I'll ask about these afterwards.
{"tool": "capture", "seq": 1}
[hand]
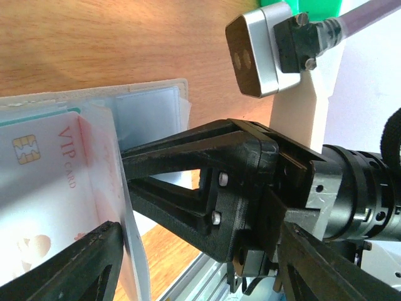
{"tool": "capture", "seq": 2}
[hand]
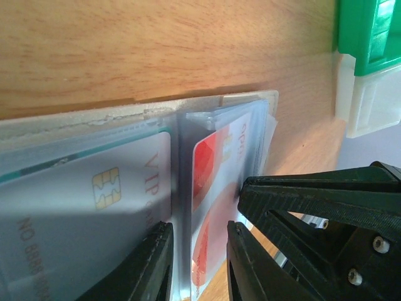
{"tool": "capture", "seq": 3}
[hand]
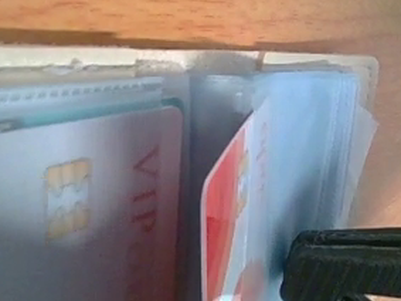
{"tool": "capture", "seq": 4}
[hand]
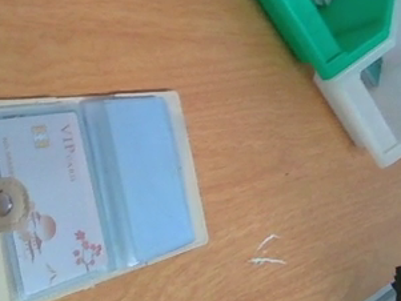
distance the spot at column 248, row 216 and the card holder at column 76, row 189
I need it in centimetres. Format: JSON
{"value_cm": 16.5}
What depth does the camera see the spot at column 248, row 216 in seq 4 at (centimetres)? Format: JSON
{"value_cm": 40.2}
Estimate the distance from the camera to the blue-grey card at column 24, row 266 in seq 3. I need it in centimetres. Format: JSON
{"value_cm": 7.9}
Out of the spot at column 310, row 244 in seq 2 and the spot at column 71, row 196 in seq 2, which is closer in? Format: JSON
{"value": "spot at column 71, row 196 in seq 2"}
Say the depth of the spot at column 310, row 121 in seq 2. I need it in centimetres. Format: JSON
{"value_cm": 26.6}
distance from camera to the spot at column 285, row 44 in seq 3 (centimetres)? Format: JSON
{"value_cm": 14.1}
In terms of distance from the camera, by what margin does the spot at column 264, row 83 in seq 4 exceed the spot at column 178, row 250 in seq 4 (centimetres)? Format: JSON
{"value_cm": 12.6}
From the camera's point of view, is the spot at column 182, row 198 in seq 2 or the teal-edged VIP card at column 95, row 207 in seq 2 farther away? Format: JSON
{"value": "spot at column 182, row 198 in seq 2"}
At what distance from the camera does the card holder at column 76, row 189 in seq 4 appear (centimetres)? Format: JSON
{"value_cm": 27.5}
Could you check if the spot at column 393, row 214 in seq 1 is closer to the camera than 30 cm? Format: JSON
{"value": true}
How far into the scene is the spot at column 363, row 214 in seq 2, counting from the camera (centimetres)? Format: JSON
{"value_cm": 10.4}
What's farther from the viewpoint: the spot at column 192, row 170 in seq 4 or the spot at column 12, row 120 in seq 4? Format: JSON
{"value": "spot at column 192, row 170 in seq 4"}
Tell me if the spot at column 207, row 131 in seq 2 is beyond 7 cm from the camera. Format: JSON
{"value": true}
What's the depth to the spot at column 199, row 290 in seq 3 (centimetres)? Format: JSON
{"value_cm": 11.0}
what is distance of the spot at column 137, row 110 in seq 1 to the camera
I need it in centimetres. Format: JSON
{"value_cm": 15.8}
